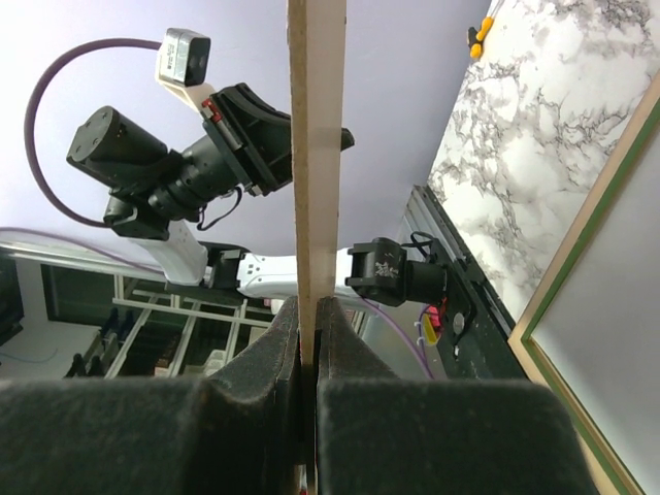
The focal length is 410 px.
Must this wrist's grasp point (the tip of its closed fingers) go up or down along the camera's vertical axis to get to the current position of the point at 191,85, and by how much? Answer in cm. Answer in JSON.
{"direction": "up", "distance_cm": 16.6}

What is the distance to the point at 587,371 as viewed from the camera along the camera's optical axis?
1.074 feet

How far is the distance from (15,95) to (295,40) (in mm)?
888

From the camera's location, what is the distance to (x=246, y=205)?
0.874m

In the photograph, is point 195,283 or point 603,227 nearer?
point 603,227

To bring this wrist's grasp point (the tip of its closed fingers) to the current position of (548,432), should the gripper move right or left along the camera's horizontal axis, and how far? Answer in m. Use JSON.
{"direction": "right", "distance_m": 0.023}

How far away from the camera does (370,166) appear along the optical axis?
82.4 cm

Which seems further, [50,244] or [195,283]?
[50,244]

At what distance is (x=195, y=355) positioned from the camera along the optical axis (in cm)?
270.8

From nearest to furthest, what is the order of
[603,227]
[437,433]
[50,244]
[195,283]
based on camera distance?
[437,433], [603,227], [195,283], [50,244]

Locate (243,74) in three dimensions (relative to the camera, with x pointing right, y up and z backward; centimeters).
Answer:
(-16.0, 31.4, -72.3)

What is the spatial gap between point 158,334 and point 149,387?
296.5cm

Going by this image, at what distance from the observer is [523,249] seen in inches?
17.63

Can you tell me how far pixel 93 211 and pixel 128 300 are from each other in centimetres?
205.3

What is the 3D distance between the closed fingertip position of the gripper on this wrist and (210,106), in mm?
265

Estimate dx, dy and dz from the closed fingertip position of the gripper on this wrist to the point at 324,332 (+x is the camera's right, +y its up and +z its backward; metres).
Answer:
(0.004, -0.001, 0.047)

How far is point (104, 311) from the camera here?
9.355ft

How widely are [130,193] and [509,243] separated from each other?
0.420 m

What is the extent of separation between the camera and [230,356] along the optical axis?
2.683m

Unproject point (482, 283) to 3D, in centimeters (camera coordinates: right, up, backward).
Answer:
(19.4, -4.3, -52.4)

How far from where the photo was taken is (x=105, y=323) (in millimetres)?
2789

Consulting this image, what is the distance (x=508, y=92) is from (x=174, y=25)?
54.6 centimetres

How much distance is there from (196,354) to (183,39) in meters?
2.662

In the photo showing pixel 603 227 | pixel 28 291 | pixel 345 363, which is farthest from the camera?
pixel 28 291

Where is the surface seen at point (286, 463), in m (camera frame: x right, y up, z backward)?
(-0.007, -0.034, -0.064)

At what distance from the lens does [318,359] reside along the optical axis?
0.091 m

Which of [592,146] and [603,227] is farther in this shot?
[592,146]
